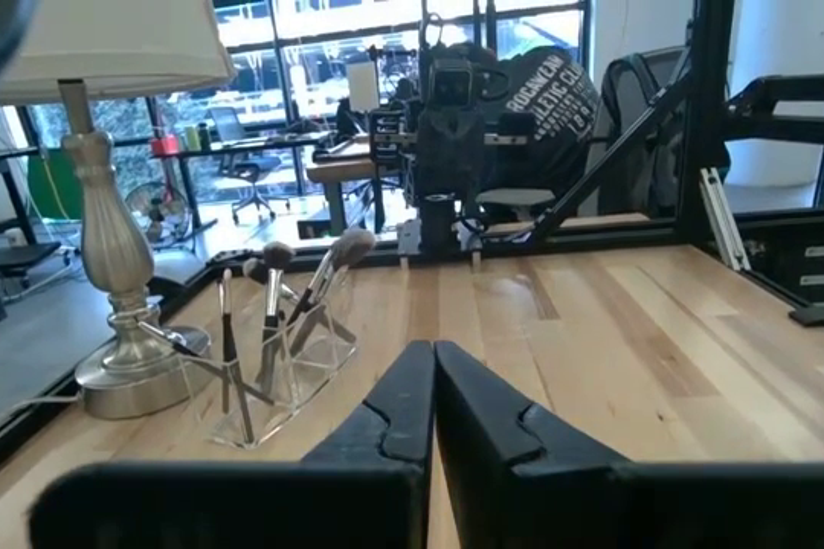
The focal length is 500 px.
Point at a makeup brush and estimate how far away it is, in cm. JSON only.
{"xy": [280, 252], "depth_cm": 47.8}
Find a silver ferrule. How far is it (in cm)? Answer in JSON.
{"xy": [272, 296], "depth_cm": 46.4}
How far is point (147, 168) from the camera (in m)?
4.492
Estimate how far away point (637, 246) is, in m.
0.725
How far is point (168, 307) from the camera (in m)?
0.666
